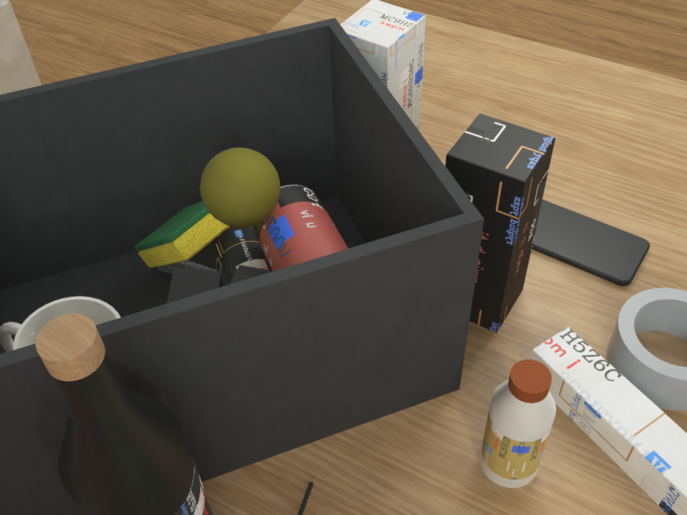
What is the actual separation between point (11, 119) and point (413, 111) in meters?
0.41

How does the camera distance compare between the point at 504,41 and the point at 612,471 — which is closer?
the point at 612,471

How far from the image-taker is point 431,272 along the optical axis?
0.57 meters

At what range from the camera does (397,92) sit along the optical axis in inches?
31.45

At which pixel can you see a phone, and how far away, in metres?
[589, 244], 0.819 metres

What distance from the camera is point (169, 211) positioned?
32.24 inches

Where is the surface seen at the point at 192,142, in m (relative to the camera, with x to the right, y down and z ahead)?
(-0.151, -0.114, 0.769)

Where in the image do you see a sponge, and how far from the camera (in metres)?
[180, 237], 0.677 metres

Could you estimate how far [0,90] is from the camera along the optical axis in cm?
218.0

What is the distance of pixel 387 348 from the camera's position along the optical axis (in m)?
0.62

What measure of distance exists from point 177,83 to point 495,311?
14.45 inches

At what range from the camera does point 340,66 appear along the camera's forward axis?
0.74 meters

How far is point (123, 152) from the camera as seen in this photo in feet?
2.45

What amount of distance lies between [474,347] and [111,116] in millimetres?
406

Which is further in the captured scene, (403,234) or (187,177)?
(187,177)

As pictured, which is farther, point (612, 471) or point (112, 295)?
point (112, 295)

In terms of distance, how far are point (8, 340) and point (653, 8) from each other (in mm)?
2639

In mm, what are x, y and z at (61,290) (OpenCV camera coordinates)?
(-294, 35, 805)

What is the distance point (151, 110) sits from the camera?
2.383 feet
